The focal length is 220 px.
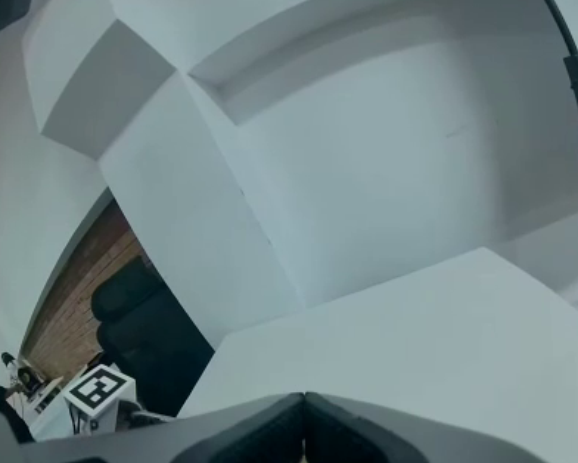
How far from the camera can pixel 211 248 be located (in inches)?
23.08

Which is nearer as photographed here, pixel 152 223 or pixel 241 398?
pixel 241 398

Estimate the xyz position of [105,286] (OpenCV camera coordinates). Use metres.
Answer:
(-0.742, 0.182, 0.744)

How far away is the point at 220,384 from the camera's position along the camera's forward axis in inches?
16.40

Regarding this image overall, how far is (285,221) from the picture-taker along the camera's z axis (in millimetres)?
715

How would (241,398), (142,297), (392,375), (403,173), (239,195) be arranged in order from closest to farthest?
(392,375)
(241,398)
(239,195)
(403,173)
(142,297)

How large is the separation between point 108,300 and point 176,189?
1.862ft

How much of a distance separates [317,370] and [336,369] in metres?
0.038

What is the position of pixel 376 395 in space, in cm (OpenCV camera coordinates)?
(12.3, 22.7, 24.0)

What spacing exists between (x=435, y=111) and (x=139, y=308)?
1194 millimetres

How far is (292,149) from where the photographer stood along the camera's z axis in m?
0.661

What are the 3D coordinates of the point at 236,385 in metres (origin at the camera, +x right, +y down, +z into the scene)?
(-0.119, 0.320, 0.393)

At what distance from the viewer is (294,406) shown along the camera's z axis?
0.081 meters

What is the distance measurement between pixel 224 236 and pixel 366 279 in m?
0.469

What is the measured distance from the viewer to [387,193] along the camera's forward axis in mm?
631

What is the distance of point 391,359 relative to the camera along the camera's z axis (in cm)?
29.1

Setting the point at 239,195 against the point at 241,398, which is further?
the point at 239,195

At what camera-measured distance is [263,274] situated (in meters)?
0.573

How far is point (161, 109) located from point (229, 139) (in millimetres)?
192

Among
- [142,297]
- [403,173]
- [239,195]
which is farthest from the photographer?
[142,297]

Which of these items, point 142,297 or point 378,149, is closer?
point 378,149

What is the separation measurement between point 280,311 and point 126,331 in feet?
2.187

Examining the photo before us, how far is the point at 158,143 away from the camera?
1.791 feet
